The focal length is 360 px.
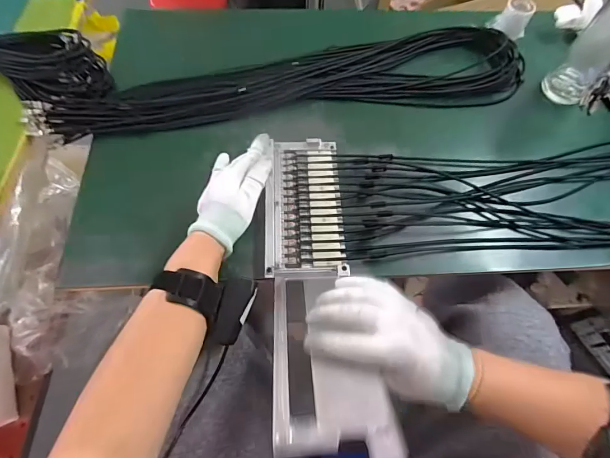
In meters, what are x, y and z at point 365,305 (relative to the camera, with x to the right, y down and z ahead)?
(0.054, 0.069, 0.325)

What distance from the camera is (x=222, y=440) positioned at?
14.99 inches

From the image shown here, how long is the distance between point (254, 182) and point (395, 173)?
0.650ft

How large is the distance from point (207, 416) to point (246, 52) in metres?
0.59

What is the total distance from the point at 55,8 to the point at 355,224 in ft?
1.99

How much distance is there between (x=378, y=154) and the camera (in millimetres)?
511

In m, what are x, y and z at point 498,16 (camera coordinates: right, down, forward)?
(0.334, -0.367, 0.626)

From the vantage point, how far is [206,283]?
371 millimetres

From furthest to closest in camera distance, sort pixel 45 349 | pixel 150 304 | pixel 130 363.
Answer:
pixel 45 349 → pixel 150 304 → pixel 130 363

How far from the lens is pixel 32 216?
73.4 centimetres

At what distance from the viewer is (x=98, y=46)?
675mm

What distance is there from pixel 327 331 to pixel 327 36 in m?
0.58

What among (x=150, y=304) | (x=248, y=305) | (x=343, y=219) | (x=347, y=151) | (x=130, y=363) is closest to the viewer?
(x=130, y=363)

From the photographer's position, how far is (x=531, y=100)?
591mm

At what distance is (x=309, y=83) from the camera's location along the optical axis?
565 mm

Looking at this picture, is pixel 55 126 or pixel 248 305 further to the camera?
pixel 55 126

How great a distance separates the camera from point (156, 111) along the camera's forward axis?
0.52 meters

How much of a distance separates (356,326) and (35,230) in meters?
0.72

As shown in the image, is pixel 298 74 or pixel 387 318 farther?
pixel 298 74

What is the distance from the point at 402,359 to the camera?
0.982 ft

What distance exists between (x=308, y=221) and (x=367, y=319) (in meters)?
0.18

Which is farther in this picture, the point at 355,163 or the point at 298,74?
the point at 298,74

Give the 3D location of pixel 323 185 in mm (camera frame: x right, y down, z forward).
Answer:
(24, -58, 485)
